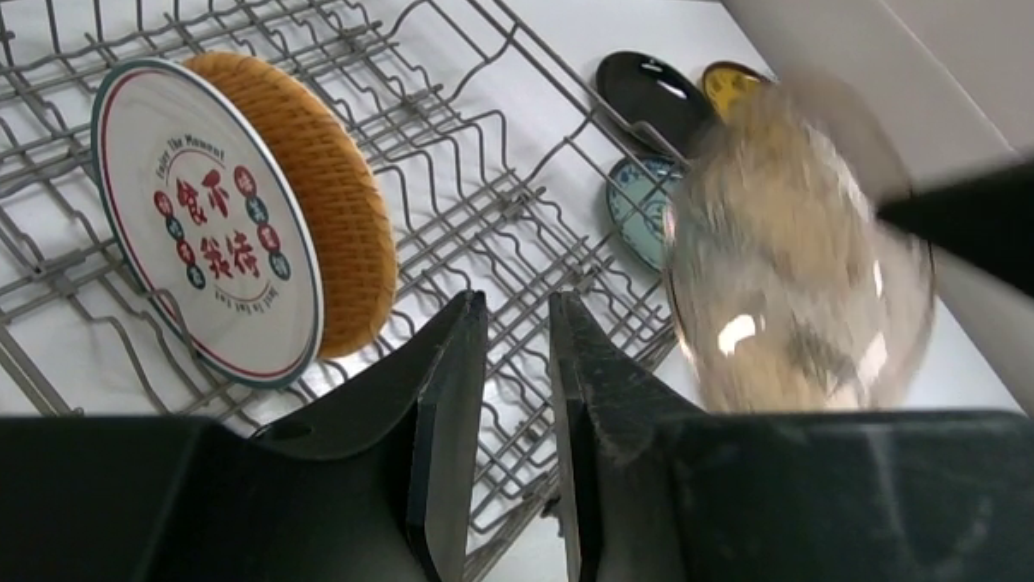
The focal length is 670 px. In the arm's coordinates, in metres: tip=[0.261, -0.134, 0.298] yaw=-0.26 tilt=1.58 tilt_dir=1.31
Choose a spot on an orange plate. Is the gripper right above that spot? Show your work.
Orange plate: at (356, 219)
Spot straight below the gripper: (313, 575)
Offset right in the image ≈ -0.027 m, after correcting for the viewing angle (in raw pixels, the point is right of the landing spot)
Offset up in the image ≈ 0.121 m
Image right, in the arm's axes = (cos(yaw), sin(yaw)) = (cos(-0.26), sin(-0.26)) = (0.966, -0.257)
Image up, in the arm's axes = (-sin(yaw), cos(yaw)) = (0.257, 0.966)
Move = offset right × image right + offset up × image up = -0.027 × (0.966, -0.257) + 0.121 × (0.257, 0.966) = (0.005, 0.124) m
Goal = tip + move = (0.261, -0.134) + (0.005, 0.124) = (0.266, -0.010) m
Distance to move = √(0.005² + 0.124²) = 0.124 m
Lined up (within 0.02 m)? 0.124 ≥ 0.02, so no
